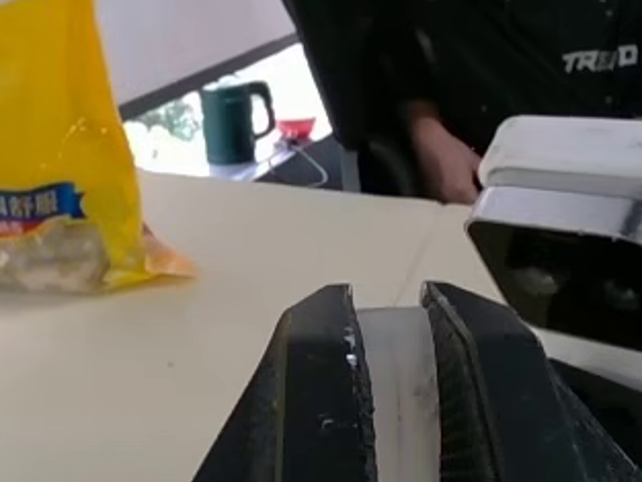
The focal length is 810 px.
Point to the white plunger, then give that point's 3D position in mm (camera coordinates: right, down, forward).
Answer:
(400, 435), at (8, 20, 84)

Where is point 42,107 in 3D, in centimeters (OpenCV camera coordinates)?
(-18.1, -8.6, 52.0)

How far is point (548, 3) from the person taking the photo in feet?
3.345

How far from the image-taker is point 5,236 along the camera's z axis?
1.797 feet

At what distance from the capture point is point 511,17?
1.027 meters

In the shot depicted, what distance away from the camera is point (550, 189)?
16.0 centimetres

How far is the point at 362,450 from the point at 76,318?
0.529 metres

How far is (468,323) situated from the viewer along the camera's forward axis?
0.280 feet

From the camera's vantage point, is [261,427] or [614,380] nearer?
[261,427]

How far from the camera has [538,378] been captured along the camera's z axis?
0.245 feet

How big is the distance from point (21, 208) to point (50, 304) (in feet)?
0.264

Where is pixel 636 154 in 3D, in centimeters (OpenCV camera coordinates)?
(5.9, -1.6, 15.2)

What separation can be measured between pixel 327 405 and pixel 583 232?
94 mm

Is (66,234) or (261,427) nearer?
(261,427)

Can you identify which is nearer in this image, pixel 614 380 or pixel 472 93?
pixel 614 380

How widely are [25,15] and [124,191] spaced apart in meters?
0.140

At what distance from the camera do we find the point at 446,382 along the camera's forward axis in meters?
0.084

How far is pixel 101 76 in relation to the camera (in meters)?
0.537
